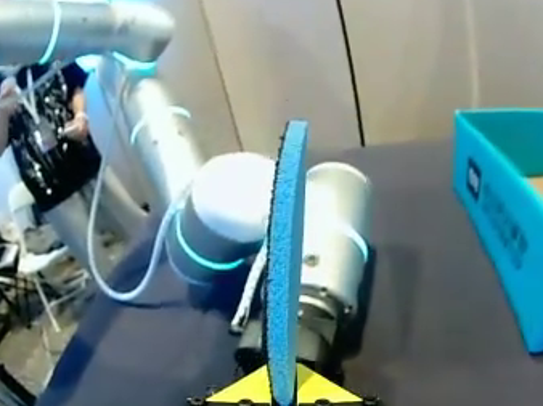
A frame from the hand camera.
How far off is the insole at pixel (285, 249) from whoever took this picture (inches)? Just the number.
3.6

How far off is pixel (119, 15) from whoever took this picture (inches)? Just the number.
17.1

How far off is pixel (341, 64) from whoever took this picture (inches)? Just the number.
55.9

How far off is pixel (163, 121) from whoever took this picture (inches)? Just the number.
18.1

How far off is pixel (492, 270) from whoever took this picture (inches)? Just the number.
14.5

